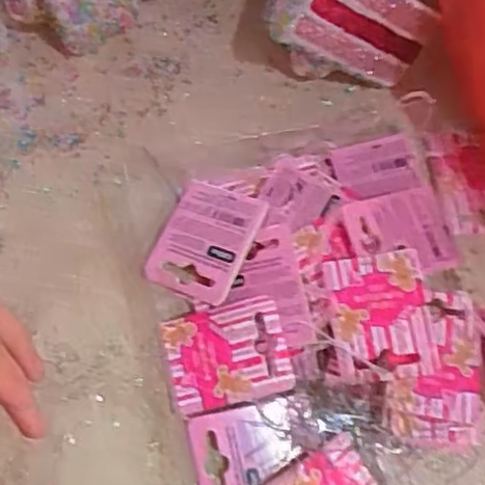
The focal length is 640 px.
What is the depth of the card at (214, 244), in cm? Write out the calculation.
Opposite edges: (230, 190), (179, 295)
Physical span: about 5.9 cm
Span in the image = sqrt((230 - 179)^2 + (295 - 190)^2) = 117 px
Distance = focal length * physical span / span in the image = 640 * 5.9 / 117 = 32.3 cm
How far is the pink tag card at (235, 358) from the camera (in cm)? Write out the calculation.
Opposite edges: (167, 374), (287, 344)
Physical span: about 5.9 cm
Span in the image = sqrt((287 - 167)^2 + (374 - 344)^2) = 124 px
Distance = focal length * physical span / span in the image = 640 * 5.9 / 124 = 30.5 cm
